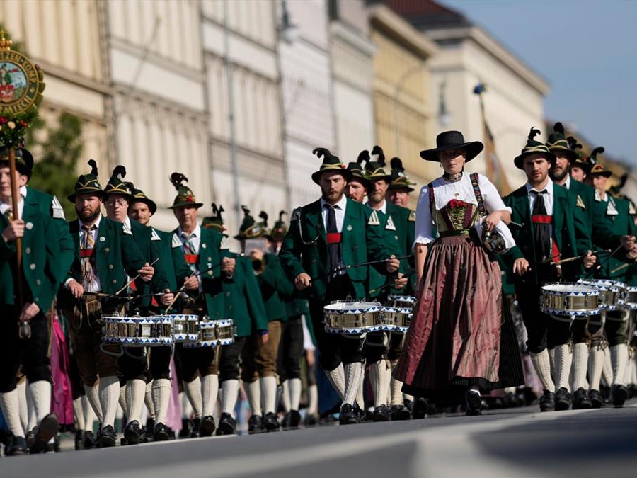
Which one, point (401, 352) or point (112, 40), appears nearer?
point (401, 352)

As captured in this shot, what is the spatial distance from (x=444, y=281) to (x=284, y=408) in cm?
1392

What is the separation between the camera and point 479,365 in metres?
16.7

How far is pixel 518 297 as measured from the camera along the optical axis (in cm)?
1896

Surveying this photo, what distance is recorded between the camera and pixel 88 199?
17943mm

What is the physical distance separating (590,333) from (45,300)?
5.96 metres

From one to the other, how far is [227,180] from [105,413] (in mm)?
51934

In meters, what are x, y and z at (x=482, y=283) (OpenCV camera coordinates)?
(1.23, 0.34, 16.88)

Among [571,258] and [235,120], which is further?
[235,120]

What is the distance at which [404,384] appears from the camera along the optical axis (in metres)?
17.2

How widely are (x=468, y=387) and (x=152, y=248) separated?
3759mm

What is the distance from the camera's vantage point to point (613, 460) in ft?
30.9

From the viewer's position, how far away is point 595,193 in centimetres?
1967

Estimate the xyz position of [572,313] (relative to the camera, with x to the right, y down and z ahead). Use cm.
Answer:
(207, 61, 1831)

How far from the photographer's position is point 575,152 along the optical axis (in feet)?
67.2

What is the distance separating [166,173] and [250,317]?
1644 inches

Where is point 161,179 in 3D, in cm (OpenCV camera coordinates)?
(-445, -169, 6348)

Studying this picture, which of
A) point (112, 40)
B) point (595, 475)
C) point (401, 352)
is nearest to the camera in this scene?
point (595, 475)

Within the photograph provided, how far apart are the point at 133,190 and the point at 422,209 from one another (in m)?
4.03

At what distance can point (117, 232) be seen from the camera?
1807cm

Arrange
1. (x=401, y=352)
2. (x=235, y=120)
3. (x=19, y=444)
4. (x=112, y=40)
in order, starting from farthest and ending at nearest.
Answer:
(x=235, y=120), (x=112, y=40), (x=401, y=352), (x=19, y=444)

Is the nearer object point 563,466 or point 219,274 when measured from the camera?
point 563,466

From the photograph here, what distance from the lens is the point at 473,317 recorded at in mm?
16835
